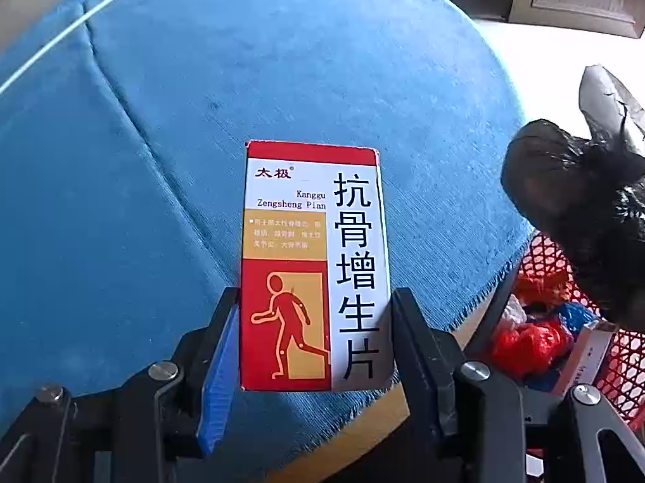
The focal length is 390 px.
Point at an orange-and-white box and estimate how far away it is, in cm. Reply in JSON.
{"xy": [315, 328], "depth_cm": 10.8}
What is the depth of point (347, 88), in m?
0.363
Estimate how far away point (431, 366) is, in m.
0.079
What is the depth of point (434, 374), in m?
0.076
